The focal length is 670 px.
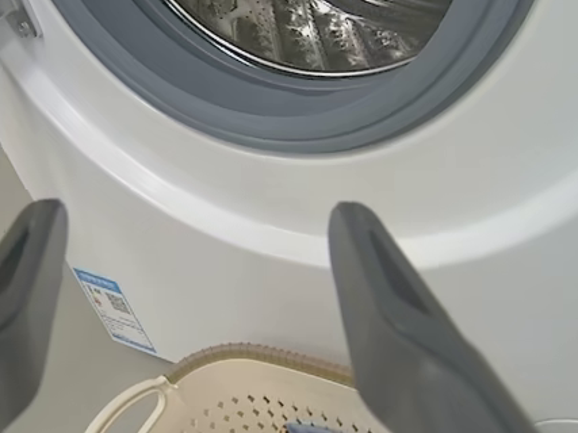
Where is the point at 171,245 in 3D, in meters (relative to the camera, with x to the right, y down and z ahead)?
(-0.097, 0.023, 0.538)

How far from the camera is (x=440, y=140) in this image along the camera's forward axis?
0.38m

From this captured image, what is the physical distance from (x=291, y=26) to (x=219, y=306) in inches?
12.45

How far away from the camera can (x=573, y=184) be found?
343 mm

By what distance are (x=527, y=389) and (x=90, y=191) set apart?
0.35m

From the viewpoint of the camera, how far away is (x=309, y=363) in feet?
1.65

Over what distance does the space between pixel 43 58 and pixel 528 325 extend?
0.38 m

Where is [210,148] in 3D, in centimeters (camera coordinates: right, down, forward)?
(-5.7, -4.8, 46.7)

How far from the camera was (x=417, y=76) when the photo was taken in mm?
352

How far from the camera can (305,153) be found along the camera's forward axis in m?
0.43

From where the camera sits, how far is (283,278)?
485mm

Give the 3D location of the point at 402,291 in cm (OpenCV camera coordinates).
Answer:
(1.4, 0.9, 9.0)

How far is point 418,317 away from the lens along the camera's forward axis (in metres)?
0.09

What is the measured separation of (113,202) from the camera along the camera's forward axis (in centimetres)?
53.6

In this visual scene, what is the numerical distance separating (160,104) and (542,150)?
246 mm

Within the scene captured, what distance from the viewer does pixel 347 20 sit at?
0.71 m
